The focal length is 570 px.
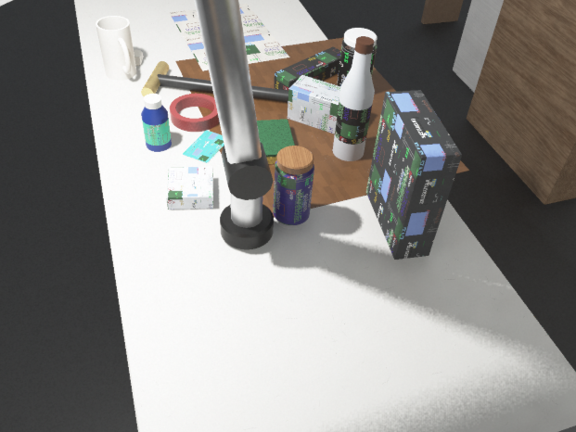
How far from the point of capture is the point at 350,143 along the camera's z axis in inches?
41.53

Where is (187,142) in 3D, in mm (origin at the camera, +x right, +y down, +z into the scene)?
(-191, -141, 1102)

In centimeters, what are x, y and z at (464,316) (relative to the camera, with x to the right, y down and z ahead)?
(26.0, 14.8, 83.8)

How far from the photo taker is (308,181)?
891mm

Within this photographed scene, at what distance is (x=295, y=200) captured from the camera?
908mm

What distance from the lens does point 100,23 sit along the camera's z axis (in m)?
1.20

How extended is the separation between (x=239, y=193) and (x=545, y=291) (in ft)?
4.48

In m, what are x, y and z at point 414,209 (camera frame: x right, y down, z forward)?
(0.185, -0.009, 0.836)

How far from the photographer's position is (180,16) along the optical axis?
1.47 m

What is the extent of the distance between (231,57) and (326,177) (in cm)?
40.3

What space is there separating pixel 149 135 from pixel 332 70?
0.46 metres

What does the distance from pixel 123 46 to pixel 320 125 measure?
1.398 feet

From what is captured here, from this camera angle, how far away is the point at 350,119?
1019mm

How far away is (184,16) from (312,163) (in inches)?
31.05

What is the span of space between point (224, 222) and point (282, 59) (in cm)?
58.3

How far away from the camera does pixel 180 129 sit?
112.9 cm

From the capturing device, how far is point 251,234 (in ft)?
2.92

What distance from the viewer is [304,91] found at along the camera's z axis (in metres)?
1.12
